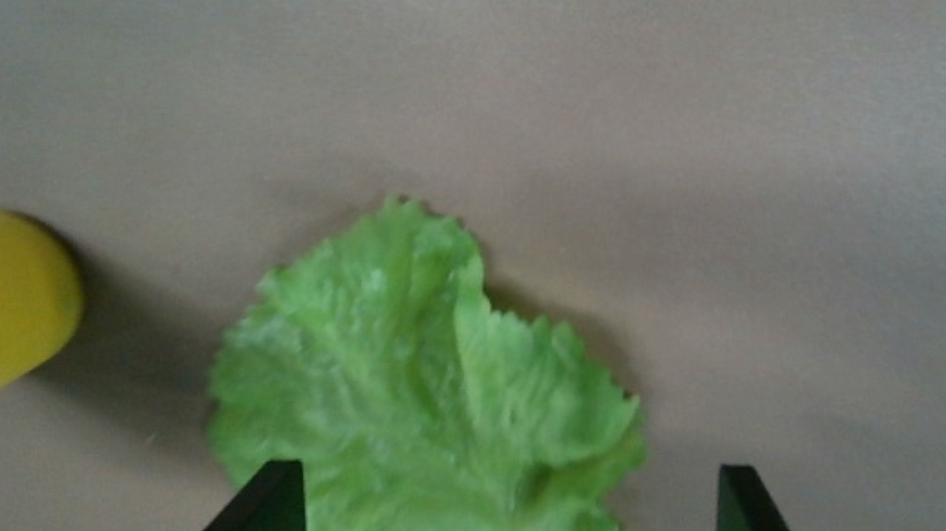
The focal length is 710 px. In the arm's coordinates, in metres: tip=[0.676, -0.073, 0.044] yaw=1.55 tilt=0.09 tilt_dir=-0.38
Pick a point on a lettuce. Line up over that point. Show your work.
Lettuce: pixel (459, 435)
Spot straight below the gripper: (524, 431)
Error right in the picture ≈ -0.018 m
Error up in the picture ≈ -0.003 m
Picture right, in the arm's axes = (cos(yaw), sin(yaw)) = (cos(1.55), sin(1.55)) = (0.021, 1.000)
Picture up, in the arm's axes = (-sin(yaw), cos(yaw)) = (-1.000, 0.021)
Move = error right · picture right + error up · picture up = -0.018 · (0.021, 1.000) + (-0.003) · (-1.000, 0.021) = (0.003, -0.018) m
Goal = tip + move = (0.676, -0.073) + (0.003, -0.018) = (0.679, -0.091) m
Distance to move = √(0.003² + (-0.018)²) = 0.018 m
Lined up already (within 0.02 m)? 0.018 < 0.02, so yes
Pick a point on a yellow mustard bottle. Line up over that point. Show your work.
Yellow mustard bottle: pixel (30, 294)
Spot straight below the gripper: (524, 431)
Error right in the picture ≈ -0.128 m
Error up in the picture ≈ 0.038 m
Picture right, in the arm's axes = (cos(yaw), sin(yaw)) = (cos(1.55), sin(1.55)) = (0.021, 1.000)
Picture up, in the arm's axes = (-sin(yaw), cos(yaw)) = (-1.000, 0.021)
Move = error right · picture right + error up · picture up = -0.128 · (0.021, 1.000) + 0.038 · (-1.000, 0.021) = (-0.041, -0.127) m
Goal = tip + move = (0.676, -0.073) + (-0.041, -0.127) = (0.635, -0.200) m
Distance to move = √((-0.041)² + (-0.127)²) = 0.133 m
Lined up already (within 0.02 m)? 0.133 ≥ 0.02, so no
